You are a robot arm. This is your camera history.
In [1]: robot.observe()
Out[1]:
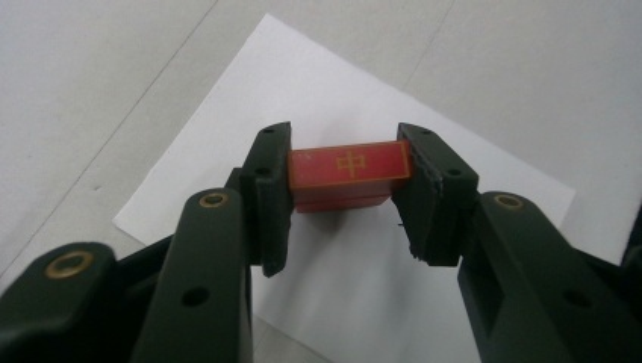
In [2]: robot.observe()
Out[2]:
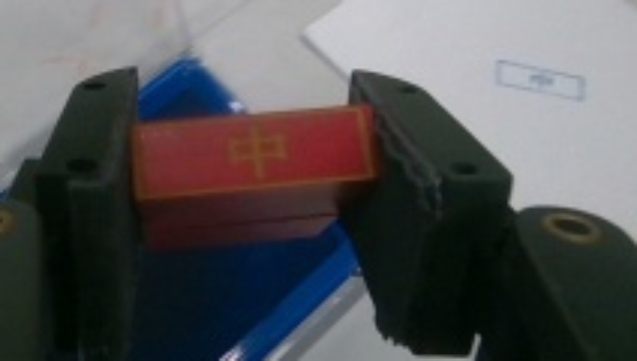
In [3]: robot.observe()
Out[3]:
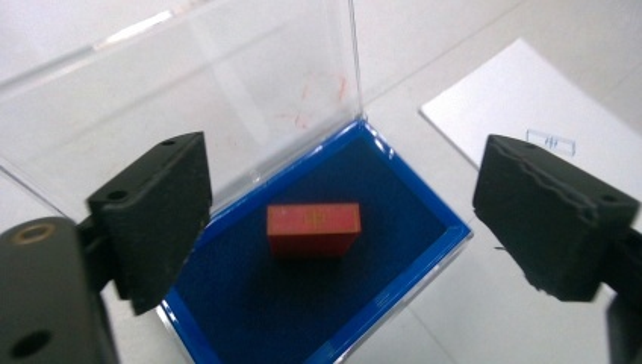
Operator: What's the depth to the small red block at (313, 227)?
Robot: ~11.3 cm
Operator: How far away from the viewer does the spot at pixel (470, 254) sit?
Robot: ~17.1 cm
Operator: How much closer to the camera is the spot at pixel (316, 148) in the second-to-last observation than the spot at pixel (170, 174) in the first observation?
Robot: 2.7 cm
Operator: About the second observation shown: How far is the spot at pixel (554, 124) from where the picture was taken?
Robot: ~23.8 cm
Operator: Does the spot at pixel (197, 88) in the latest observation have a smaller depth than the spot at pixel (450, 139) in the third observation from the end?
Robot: No
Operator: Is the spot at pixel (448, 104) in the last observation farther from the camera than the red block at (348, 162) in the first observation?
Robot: Yes
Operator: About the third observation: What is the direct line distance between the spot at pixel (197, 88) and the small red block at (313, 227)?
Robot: ~13.1 cm
